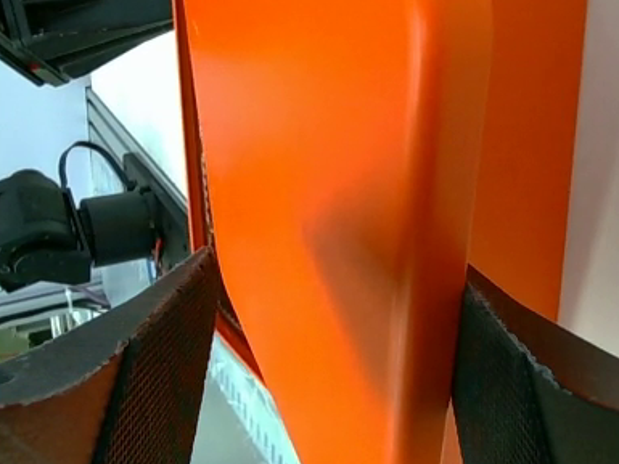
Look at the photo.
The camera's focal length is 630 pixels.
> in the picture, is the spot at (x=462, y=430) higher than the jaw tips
No.
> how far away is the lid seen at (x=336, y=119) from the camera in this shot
12.4 centimeters.
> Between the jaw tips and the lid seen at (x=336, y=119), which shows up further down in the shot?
The jaw tips.
